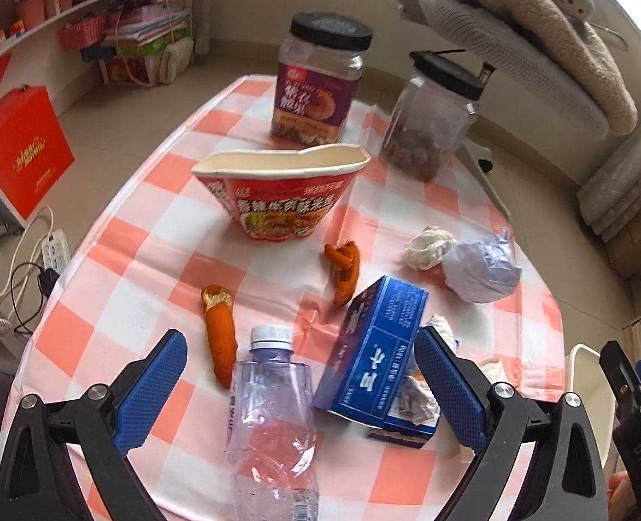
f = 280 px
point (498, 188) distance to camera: 34.8 inches
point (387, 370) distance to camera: 7.1 inches
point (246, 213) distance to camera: 9.4 inches
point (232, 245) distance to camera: 10.5 inches
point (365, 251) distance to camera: 11.5 inches
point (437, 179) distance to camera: 14.9 inches
